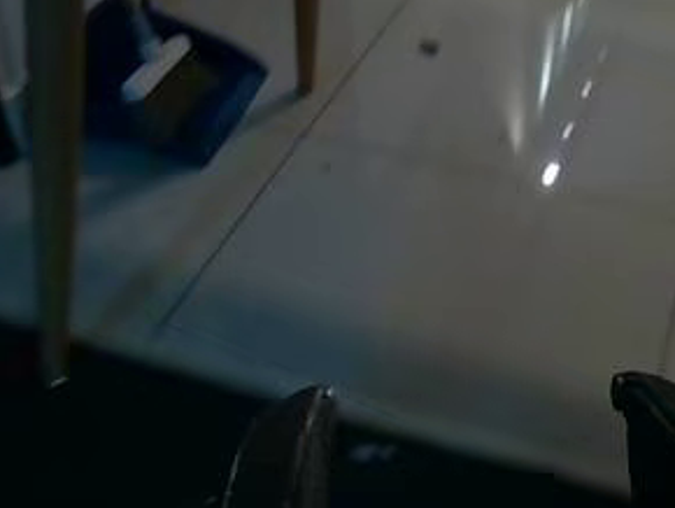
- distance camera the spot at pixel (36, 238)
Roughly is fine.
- Approx. 971 mm
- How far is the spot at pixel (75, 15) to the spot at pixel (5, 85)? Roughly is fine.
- Approx. 558 mm
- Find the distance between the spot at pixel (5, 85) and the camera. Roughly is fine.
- Approx. 1343 mm
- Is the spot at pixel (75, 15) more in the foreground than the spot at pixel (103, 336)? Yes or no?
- Yes
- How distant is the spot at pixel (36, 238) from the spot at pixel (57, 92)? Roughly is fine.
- Approx. 171 mm
